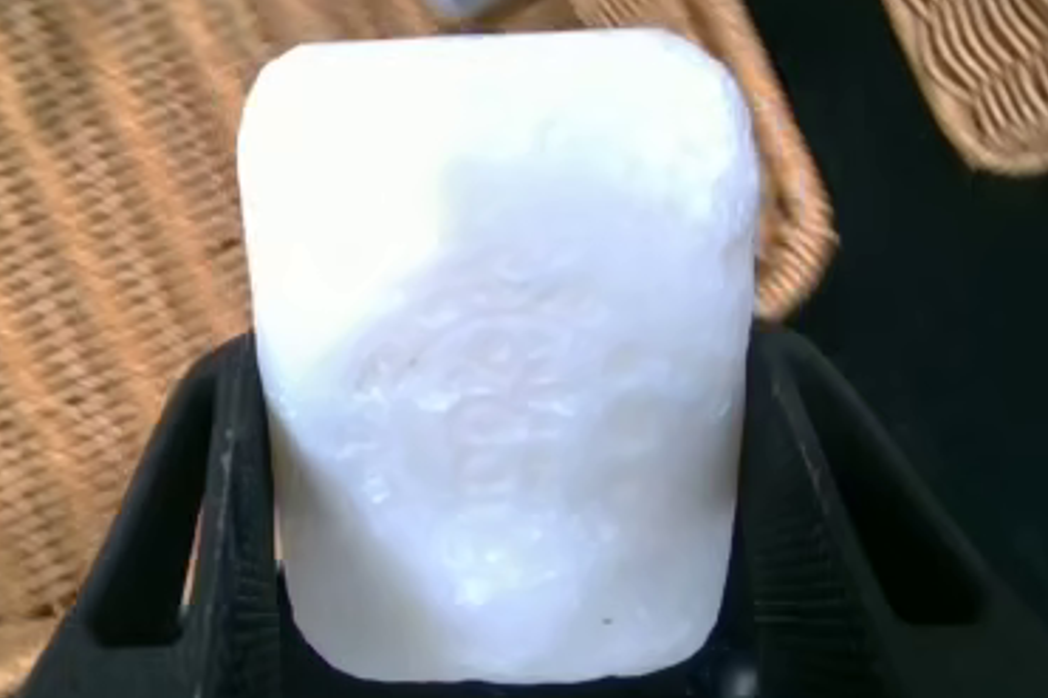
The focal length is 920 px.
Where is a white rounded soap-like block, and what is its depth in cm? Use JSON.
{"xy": [498, 182], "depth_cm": 9.7}
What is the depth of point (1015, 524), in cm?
28.0
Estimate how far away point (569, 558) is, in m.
0.11
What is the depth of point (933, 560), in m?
0.09
